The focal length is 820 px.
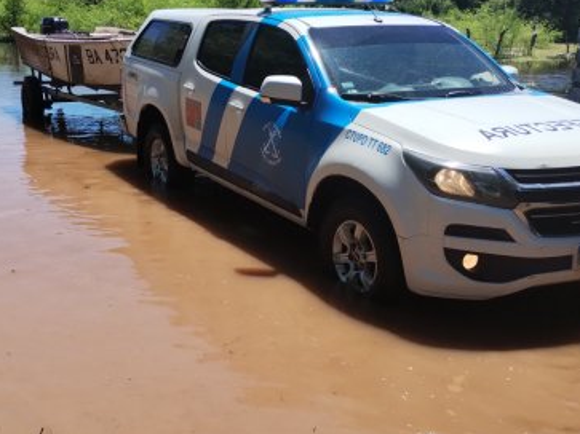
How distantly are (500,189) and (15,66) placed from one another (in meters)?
18.9

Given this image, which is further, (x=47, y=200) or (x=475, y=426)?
(x=47, y=200)

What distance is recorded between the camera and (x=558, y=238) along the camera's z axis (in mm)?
4711

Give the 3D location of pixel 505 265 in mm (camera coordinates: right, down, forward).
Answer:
(1210, 275, 4692)

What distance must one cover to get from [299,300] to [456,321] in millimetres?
1019

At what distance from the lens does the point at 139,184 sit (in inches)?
343

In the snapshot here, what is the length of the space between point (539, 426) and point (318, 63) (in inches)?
117

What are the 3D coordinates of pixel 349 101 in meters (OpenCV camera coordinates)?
(0.39, -0.78, 5.54)

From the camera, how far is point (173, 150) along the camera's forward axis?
7782mm

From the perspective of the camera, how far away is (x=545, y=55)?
34.5m

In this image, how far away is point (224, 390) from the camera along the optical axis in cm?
420

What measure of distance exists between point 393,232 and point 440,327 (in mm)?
657

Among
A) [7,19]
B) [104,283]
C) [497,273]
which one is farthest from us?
[7,19]

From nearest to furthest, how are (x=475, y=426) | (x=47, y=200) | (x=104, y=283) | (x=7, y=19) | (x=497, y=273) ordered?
(x=475, y=426) < (x=497, y=273) < (x=104, y=283) < (x=47, y=200) < (x=7, y=19)

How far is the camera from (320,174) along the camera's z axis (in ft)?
17.9

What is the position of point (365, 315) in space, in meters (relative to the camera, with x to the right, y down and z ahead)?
(0.47, 0.62, 5.17)

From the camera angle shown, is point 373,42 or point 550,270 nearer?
point 550,270

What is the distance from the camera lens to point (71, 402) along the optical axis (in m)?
3.97

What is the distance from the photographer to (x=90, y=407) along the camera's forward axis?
155 inches

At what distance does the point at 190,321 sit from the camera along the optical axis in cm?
510

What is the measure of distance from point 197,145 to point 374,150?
2.61 meters

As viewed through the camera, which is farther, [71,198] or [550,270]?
[71,198]

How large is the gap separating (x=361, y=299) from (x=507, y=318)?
35.7 inches
